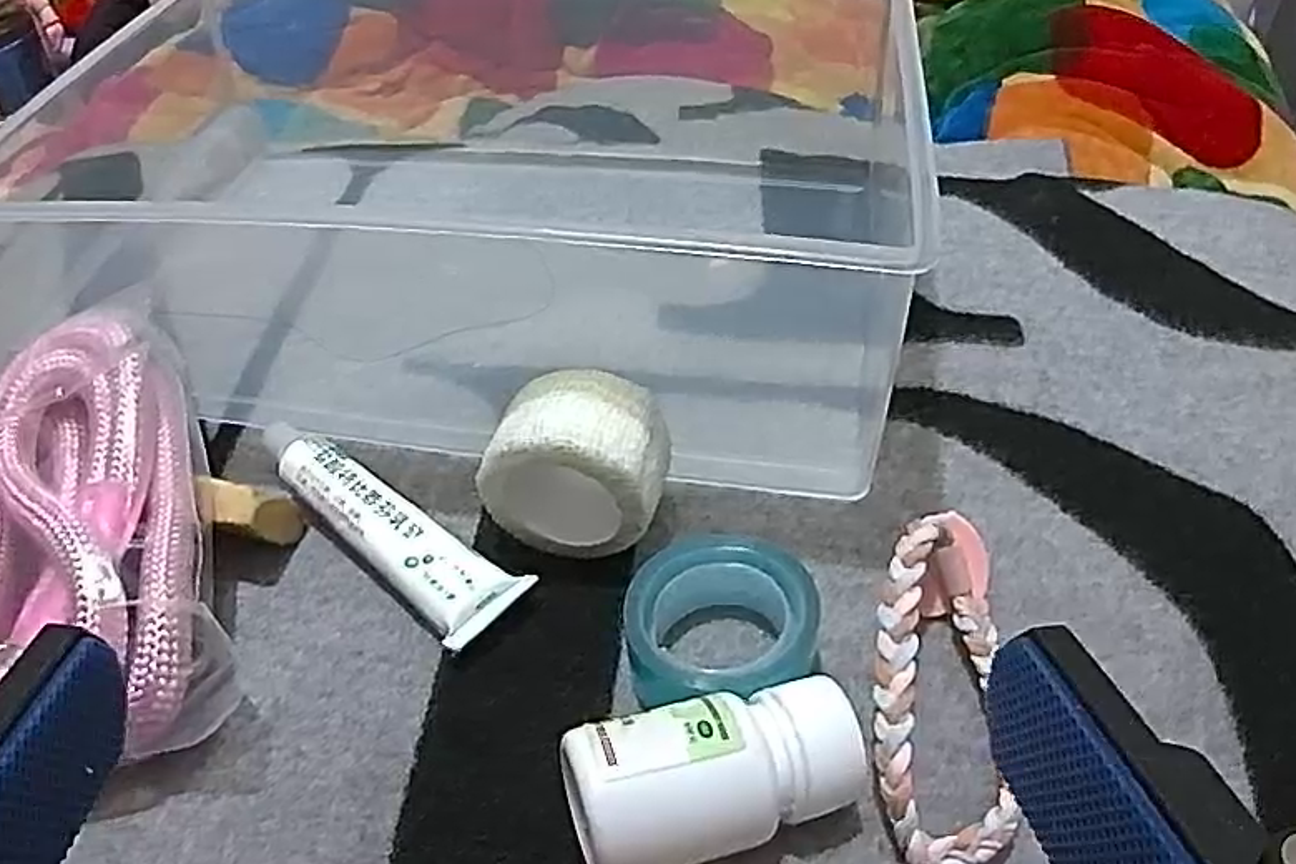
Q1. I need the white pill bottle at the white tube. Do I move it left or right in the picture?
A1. Left.

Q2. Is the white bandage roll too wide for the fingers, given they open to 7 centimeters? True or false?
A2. False.

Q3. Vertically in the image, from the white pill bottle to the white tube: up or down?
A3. Up.

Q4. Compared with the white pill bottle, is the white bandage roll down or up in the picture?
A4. Up.

